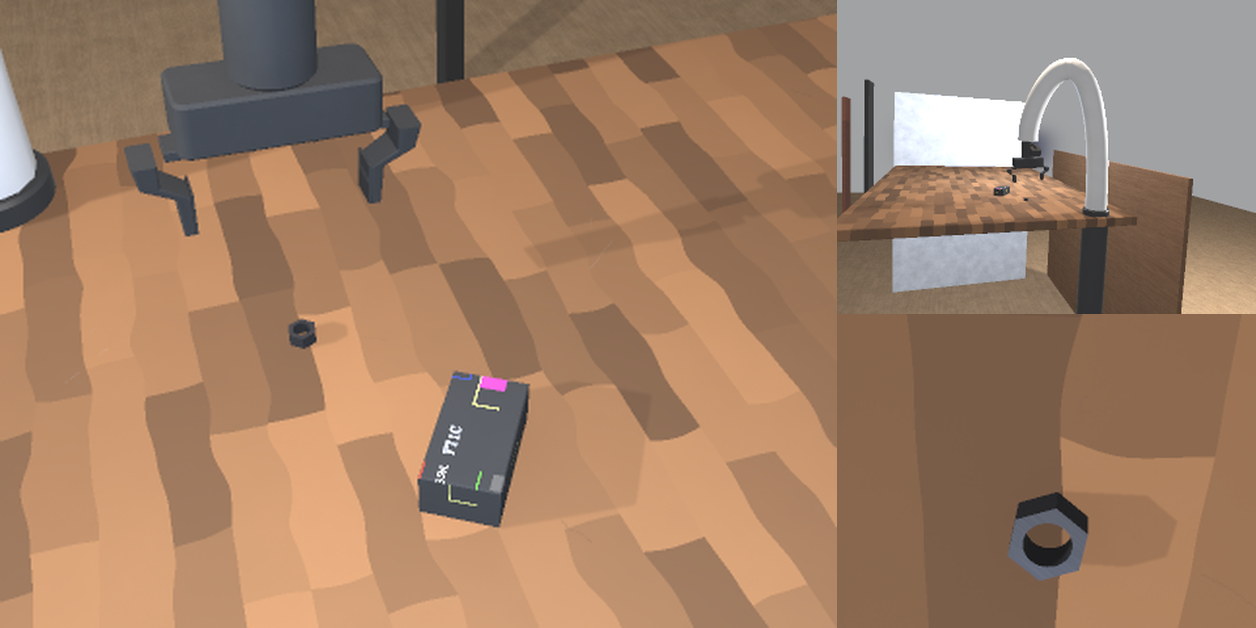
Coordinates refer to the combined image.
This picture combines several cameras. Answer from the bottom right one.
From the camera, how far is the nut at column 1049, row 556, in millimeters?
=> About 208 millimeters
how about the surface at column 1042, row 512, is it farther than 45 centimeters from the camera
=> No
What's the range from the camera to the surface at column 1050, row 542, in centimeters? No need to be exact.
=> About 21 centimeters
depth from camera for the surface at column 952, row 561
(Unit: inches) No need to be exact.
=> About 8 inches
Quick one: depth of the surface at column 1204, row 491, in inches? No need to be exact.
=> About 8 inches
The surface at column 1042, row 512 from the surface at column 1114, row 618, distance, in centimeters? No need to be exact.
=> About 4 centimeters
